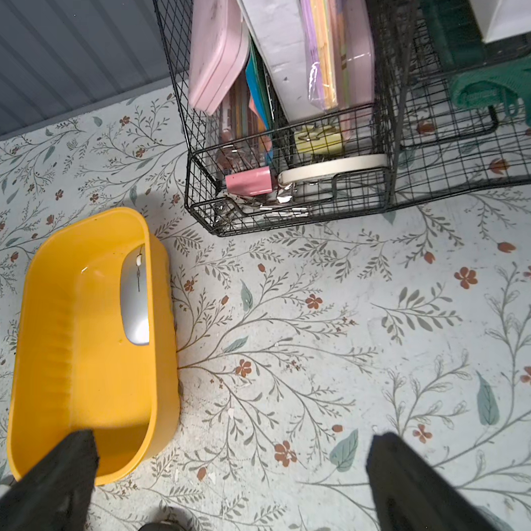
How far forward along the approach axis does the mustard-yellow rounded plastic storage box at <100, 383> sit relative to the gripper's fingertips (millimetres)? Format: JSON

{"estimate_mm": 215}

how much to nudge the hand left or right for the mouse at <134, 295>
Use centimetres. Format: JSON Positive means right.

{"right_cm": -11}

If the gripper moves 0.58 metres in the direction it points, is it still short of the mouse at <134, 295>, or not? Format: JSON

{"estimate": false}

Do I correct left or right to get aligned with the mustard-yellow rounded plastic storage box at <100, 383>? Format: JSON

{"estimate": "left"}

